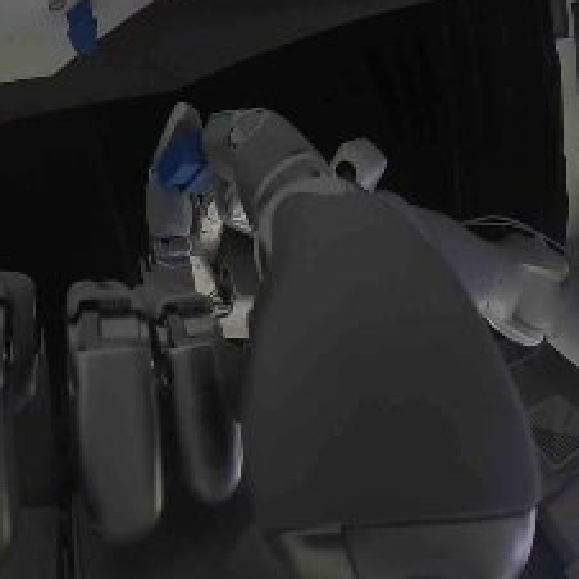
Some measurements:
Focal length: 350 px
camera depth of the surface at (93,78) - 34.0cm
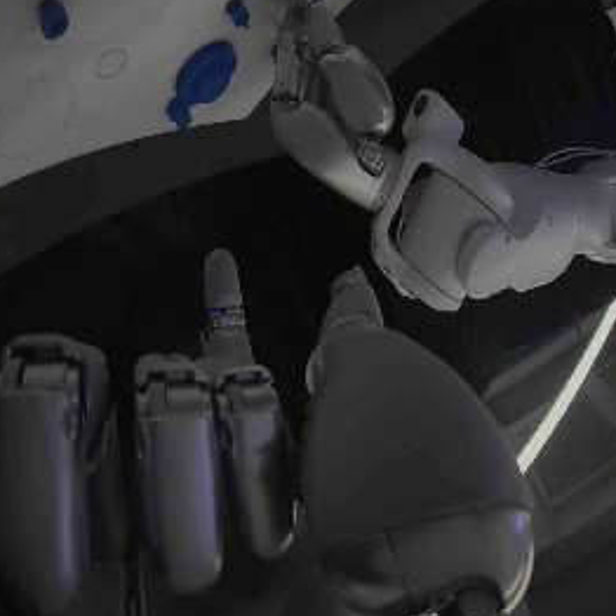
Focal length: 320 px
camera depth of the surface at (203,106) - 31.5cm
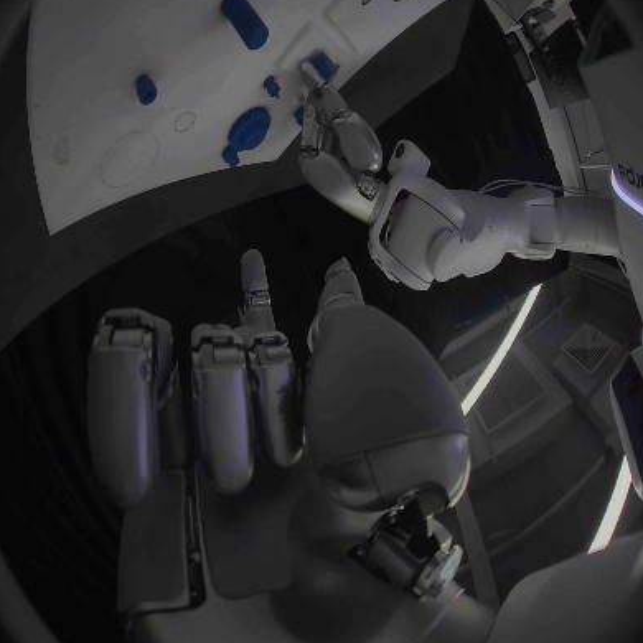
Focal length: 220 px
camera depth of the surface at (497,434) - 172.3cm
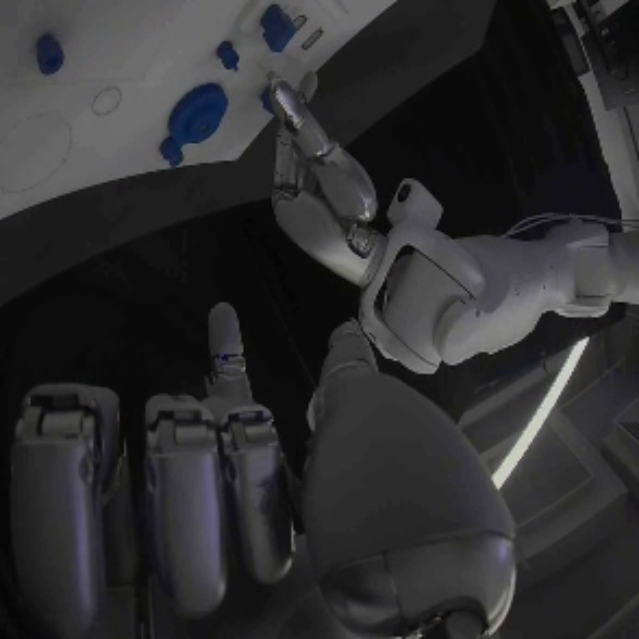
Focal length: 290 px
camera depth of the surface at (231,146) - 37.3cm
